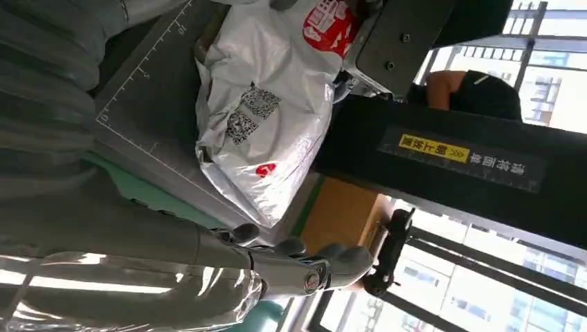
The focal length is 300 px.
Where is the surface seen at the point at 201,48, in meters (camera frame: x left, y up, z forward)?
(0.079, 0.102, 0.254)

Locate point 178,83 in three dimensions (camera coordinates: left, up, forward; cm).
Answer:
(9.6, 7.1, 24.8)

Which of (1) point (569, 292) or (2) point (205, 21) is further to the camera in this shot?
(1) point (569, 292)

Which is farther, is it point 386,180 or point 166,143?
point 386,180

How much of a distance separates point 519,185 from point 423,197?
4.20 inches

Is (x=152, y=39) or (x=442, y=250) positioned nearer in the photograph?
(x=152, y=39)

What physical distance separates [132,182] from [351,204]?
1.291 feet

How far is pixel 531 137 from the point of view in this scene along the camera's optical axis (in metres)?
0.369

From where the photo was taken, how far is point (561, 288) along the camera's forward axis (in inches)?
89.75

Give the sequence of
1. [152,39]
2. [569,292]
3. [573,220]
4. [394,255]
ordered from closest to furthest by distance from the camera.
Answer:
[152,39], [573,220], [394,255], [569,292]

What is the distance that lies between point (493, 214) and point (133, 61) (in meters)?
0.400

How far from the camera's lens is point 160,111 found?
9.51 inches

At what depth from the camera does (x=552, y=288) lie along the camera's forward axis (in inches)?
90.39

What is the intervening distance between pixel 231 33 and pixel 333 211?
0.396 meters

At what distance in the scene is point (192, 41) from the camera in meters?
0.247

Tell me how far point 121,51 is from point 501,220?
0.415 m

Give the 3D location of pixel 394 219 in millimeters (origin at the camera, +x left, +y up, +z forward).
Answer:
(-199, -102, 591)

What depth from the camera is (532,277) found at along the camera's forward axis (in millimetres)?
2362

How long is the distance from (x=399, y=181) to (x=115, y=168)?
1.107 ft

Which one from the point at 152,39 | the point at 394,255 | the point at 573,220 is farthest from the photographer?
the point at 394,255

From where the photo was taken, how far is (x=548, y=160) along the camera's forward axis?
0.351m

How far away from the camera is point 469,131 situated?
0.403 m

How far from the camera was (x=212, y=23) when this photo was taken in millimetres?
257
